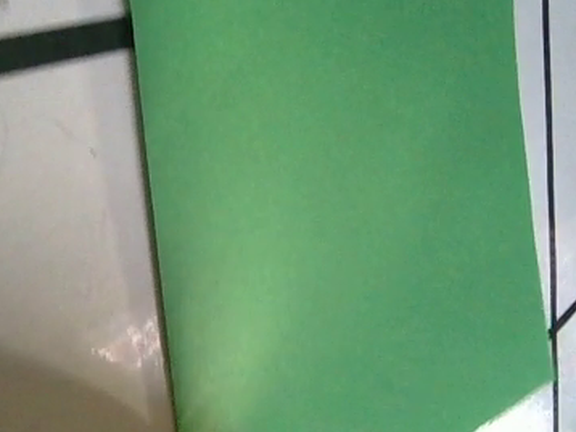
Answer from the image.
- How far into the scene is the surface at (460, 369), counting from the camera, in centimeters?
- 14.4 cm
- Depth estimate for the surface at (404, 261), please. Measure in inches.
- 4.9 in
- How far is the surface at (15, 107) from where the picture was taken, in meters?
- 0.066 m
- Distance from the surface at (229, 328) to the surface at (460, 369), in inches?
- 2.8 in
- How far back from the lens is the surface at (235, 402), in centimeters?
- 9.4 cm
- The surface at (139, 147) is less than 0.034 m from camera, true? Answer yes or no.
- no
